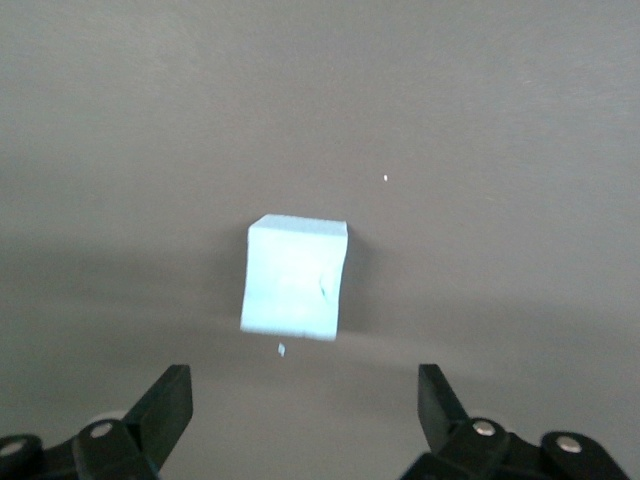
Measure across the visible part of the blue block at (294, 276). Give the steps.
Real size ≈ 5.6 cm
Endpoints: (247, 271), (340, 281)
Size in pixels = √((340 − 247)² + (281 − 271)²) = 94 px
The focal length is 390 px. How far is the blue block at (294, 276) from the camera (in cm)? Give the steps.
Depth = focal length × real size / size in pixels = 390 × 5.6 / 94 = 23.2 cm
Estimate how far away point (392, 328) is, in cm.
29.5
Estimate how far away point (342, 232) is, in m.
0.244
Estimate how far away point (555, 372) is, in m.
0.300
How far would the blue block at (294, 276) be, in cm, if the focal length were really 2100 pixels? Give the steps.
Depth = focal length × real size / size in pixels = 2100 × 5.6 / 94 = 125.1 cm
